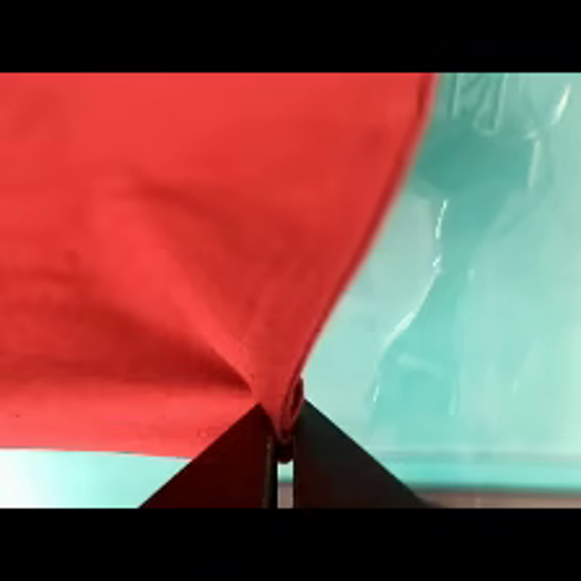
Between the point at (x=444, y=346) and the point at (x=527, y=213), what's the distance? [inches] 3.0 in
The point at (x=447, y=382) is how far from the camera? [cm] 31.6 cm
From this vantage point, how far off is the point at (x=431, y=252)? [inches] 11.4 in
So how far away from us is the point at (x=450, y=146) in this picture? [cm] 26.8 cm
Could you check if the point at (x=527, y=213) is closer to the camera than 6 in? no
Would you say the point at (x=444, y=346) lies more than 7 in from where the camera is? yes
